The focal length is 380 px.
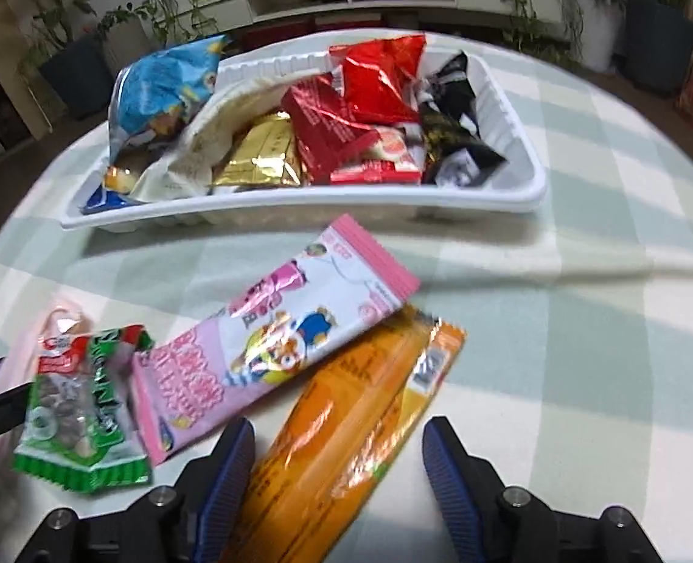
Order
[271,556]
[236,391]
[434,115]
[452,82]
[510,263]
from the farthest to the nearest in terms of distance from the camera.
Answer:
[452,82], [434,115], [510,263], [236,391], [271,556]

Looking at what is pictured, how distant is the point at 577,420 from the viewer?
112mm

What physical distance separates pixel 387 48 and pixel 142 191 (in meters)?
0.18

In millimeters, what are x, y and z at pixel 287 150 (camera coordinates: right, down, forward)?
(-32, -73, 195)

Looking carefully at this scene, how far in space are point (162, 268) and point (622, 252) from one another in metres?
0.24

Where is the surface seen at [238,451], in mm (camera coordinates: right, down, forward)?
(-31, 48, 96)

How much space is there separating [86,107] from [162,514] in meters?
2.61

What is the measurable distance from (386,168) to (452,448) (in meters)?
0.14

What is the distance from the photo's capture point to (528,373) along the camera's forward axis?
12.6cm

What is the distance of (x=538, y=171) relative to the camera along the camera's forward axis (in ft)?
0.49

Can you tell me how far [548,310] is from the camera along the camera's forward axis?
140 millimetres

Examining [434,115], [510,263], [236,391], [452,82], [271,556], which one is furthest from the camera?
[452,82]

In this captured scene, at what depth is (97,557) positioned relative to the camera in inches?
1.94

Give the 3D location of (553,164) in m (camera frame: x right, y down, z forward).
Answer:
(0.126, -0.076, 0.197)

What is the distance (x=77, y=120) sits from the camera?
185.5 centimetres

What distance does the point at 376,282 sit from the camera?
13.8 centimetres

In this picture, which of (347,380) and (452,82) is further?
(452,82)

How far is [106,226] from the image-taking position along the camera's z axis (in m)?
0.20

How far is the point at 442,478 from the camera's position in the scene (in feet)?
0.29

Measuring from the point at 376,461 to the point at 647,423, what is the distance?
111 mm

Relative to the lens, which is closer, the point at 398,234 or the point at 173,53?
the point at 398,234

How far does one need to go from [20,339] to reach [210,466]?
0.643 ft
